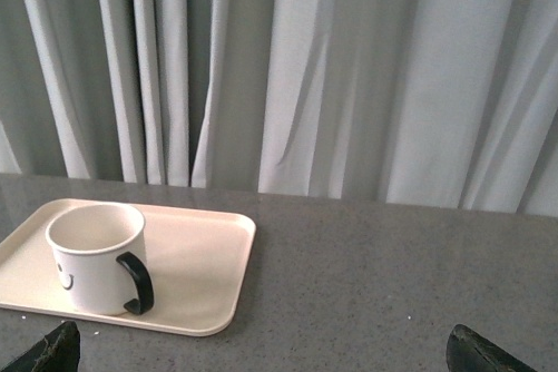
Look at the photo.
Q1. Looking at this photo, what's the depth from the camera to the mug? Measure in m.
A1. 0.420

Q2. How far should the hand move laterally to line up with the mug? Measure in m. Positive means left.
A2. +0.138

